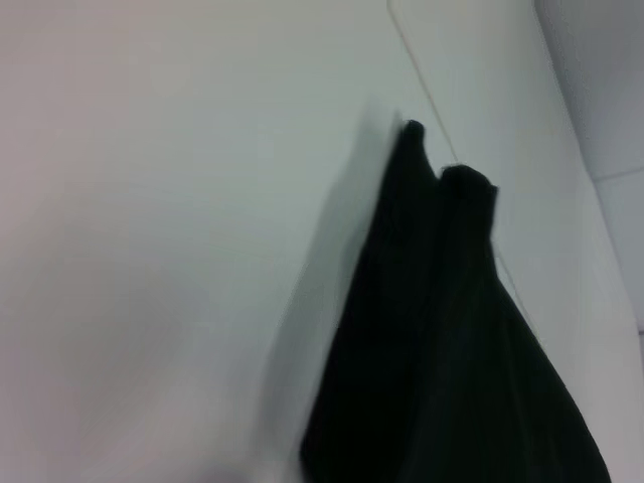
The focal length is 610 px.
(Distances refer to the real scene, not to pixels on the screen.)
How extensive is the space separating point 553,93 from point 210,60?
2.609 ft

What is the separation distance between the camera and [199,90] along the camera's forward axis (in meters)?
0.20

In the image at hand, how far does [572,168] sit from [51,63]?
33.68 inches

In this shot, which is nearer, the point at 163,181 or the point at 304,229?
the point at 163,181

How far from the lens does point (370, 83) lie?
0.33 m

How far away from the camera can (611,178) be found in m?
1.03

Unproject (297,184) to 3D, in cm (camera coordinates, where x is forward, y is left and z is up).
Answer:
(24.7, 0.7, 2.4)

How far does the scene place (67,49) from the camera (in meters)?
0.16

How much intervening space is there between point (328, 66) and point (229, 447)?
185 millimetres

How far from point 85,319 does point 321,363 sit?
10.9 cm

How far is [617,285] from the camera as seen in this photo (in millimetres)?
1068

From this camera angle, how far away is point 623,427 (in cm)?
82.6

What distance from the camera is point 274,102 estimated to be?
244 mm

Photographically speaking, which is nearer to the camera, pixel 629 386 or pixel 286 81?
pixel 286 81

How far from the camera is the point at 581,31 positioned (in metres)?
0.90

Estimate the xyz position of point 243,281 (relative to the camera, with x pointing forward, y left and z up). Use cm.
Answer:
(20.4, 2.4, -1.2)

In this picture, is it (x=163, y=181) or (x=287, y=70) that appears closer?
(x=163, y=181)

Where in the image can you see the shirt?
(453, 352)
